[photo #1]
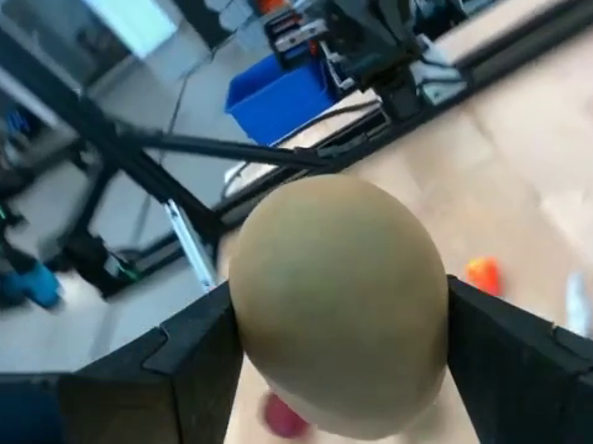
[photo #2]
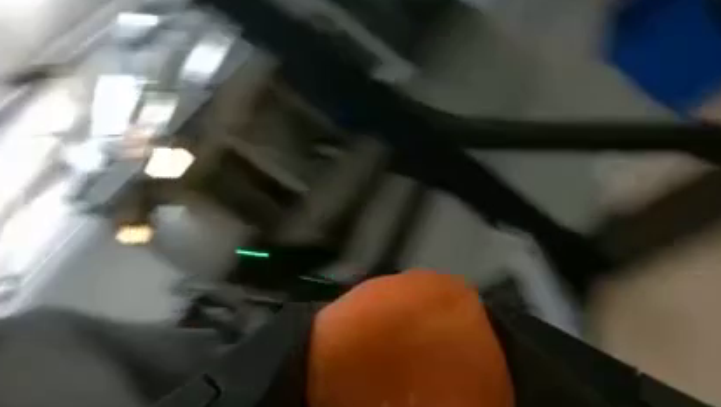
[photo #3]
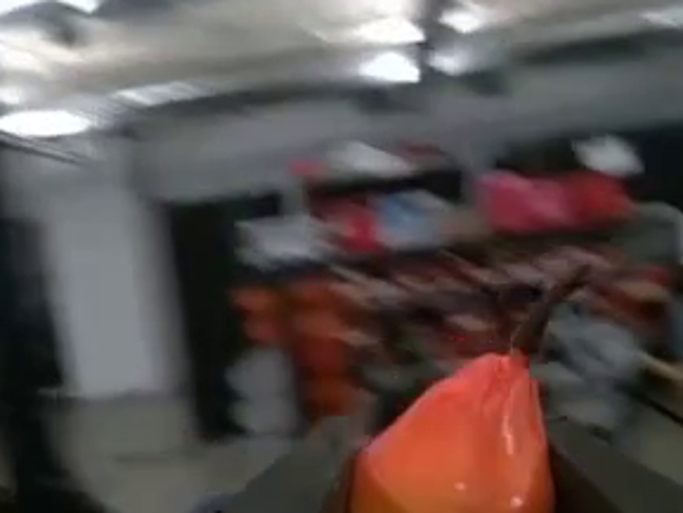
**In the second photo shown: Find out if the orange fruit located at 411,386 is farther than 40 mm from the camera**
yep

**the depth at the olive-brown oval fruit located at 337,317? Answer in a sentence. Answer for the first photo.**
The camera sees the olive-brown oval fruit located at 337,317 at a depth of 82 mm.

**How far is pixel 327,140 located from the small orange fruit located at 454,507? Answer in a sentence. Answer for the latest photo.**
Pixel 327,140 and the small orange fruit located at 454,507 sit about 5087 mm from each other.

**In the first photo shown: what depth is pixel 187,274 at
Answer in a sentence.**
From where the picture was taken, pixel 187,274 is about 676 mm away.

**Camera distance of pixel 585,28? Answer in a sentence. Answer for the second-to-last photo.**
Looking through the camera, pixel 585,28 is about 3488 mm away.

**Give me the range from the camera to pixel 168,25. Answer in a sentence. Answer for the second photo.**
The camera sees pixel 168,25 at a depth of 4416 mm.

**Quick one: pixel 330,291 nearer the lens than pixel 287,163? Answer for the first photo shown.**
yep

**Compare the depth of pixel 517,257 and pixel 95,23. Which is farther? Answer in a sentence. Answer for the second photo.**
Checking pixel 517,257 against pixel 95,23, the farther from the camera turns out to be pixel 95,23.

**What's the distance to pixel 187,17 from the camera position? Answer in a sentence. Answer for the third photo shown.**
Pixel 187,17 appears at a camera distance of 4271 mm.

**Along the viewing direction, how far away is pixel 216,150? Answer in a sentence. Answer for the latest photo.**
The image puts pixel 216,150 at a depth of 5220 mm.

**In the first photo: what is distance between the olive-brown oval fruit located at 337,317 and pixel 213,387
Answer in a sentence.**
In the real scene, the olive-brown oval fruit located at 337,317 and pixel 213,387 are separated by 28 mm, point to point.

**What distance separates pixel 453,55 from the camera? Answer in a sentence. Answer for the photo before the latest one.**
Pixel 453,55 has a depth from the camera of 4870 mm.

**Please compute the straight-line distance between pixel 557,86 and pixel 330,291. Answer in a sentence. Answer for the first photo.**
The Euclidean distance from pixel 557,86 to pixel 330,291 measures 511 mm.

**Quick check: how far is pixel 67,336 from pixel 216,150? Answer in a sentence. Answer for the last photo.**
The distance of pixel 67,336 from pixel 216,150 is about 1705 mm.

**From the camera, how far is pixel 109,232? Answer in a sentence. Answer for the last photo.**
In camera coordinates, pixel 109,232 has a depth of 5372 mm.

